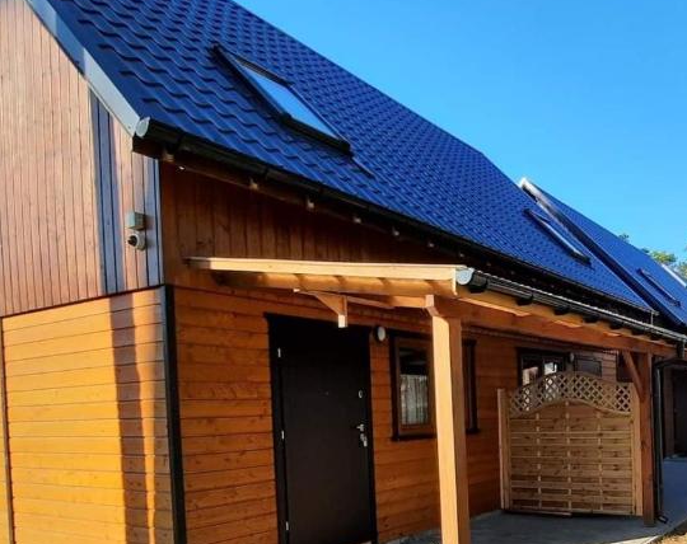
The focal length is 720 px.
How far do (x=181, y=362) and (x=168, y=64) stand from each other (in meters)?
2.86

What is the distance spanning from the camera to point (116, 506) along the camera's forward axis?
604 cm

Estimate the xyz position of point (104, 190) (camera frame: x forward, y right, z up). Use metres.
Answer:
(6.25, -1.97, 0.67)

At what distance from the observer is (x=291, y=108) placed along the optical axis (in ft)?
27.1

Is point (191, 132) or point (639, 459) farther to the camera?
point (639, 459)

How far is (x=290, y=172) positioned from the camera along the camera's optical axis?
20.6 feet

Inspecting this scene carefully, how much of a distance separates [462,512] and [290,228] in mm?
3350

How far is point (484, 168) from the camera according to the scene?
1556cm

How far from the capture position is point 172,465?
5594 mm

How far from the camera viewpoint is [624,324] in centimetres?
677

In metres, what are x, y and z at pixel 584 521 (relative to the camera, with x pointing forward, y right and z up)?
(8.85, 3.13, -3.25)

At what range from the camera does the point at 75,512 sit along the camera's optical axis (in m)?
6.50

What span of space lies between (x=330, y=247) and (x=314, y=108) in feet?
8.99

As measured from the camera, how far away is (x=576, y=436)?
30.4 feet

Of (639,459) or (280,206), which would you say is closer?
(280,206)

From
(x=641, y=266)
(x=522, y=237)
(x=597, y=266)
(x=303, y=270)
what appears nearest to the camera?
(x=303, y=270)

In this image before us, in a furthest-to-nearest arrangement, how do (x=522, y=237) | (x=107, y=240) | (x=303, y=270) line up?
(x=522, y=237) > (x=107, y=240) > (x=303, y=270)

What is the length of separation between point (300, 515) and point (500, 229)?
6.19 m

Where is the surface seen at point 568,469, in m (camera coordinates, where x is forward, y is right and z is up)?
(9.33, 3.05, -2.69)

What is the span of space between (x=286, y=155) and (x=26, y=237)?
262cm

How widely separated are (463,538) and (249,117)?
441cm

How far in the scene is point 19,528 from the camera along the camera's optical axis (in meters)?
7.20

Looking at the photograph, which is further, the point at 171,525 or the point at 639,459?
the point at 639,459
